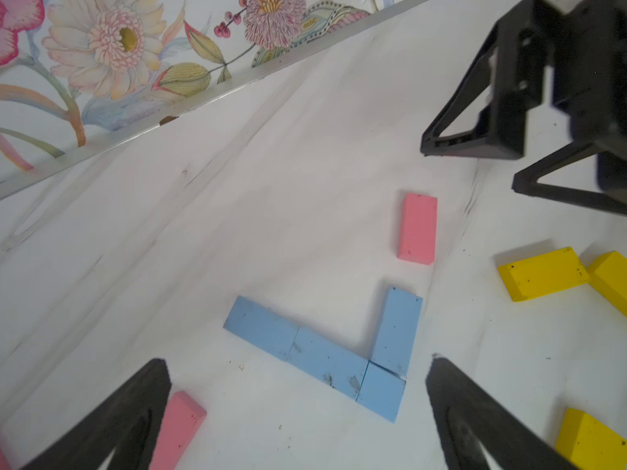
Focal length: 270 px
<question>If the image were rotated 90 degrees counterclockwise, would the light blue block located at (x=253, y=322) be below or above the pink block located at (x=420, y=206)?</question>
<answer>below</answer>
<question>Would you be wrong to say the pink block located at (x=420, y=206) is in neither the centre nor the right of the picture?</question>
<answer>yes</answer>
